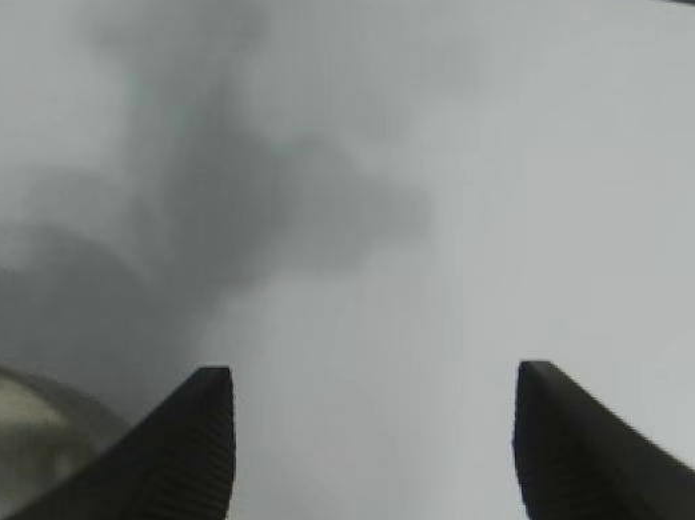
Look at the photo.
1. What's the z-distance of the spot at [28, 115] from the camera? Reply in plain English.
Looks like 14.5 in.
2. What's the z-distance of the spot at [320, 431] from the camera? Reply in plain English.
Looks like 11.8 in.
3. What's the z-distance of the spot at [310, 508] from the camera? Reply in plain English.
Looks like 11.7 in.
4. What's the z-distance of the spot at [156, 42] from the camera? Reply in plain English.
Looks like 14.6 in.
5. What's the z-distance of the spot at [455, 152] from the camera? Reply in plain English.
Looks like 13.0 in.
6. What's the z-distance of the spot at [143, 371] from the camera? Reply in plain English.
Looks like 12.7 in.
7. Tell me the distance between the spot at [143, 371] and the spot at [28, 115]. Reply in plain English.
Looks like 6.1 in.
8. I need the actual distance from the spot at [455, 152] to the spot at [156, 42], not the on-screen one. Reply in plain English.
Close to 6.9 in.
